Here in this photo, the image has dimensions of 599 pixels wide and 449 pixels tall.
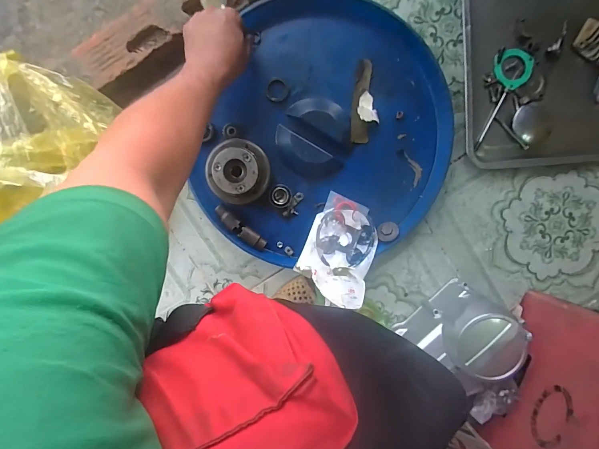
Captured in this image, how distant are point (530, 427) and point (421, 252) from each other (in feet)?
1.003

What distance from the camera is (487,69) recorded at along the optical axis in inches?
21.67

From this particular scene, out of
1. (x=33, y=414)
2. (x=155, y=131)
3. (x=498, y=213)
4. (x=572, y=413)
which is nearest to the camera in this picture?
(x=33, y=414)

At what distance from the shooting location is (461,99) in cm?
54.4

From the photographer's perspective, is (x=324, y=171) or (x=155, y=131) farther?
(x=324, y=171)

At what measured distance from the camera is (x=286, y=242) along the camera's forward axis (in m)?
0.572

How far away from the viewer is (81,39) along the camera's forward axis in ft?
1.710

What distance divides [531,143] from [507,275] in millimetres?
241

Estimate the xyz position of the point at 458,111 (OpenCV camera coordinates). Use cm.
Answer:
(27.6, -19.7, 54.8)

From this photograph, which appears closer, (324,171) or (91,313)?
(91,313)

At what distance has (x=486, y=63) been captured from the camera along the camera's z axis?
550 mm

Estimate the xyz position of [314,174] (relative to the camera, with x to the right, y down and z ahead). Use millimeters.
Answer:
(26, -89, 563)

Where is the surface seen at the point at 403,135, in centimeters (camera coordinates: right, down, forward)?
(18.3, -15.7, 55.5)

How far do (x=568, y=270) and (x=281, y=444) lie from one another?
2.311ft

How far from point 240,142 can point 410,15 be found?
366mm

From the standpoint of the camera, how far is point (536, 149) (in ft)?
1.807

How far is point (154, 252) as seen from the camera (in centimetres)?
19.6

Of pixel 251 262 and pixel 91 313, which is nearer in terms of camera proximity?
pixel 91 313

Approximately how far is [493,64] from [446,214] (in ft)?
0.882

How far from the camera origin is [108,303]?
0.467 feet

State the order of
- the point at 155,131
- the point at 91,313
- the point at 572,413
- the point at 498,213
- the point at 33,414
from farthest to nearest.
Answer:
the point at 498,213 → the point at 572,413 → the point at 155,131 → the point at 91,313 → the point at 33,414

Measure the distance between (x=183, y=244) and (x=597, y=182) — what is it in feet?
2.504

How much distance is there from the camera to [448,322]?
20.11 inches
